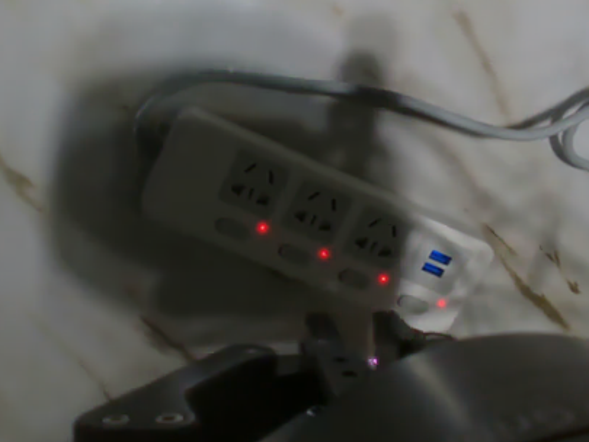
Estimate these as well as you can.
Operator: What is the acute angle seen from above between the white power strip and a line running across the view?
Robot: 26°
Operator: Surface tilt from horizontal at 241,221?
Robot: 3°
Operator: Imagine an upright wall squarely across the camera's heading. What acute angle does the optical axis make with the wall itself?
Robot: 21°
